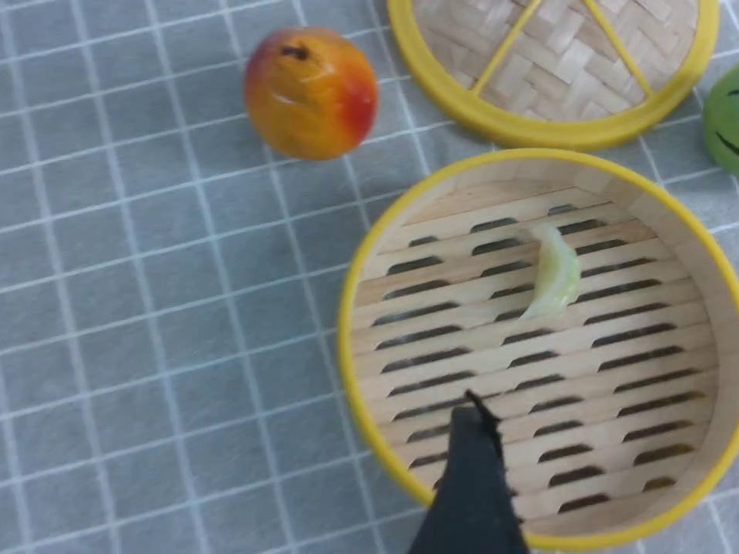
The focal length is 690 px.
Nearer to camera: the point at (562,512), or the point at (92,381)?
point at (562,512)

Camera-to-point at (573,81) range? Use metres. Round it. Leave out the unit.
0.46

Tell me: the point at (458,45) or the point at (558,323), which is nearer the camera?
point at (558,323)

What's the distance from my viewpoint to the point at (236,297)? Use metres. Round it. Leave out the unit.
0.43

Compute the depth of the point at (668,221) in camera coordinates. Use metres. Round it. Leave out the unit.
0.38

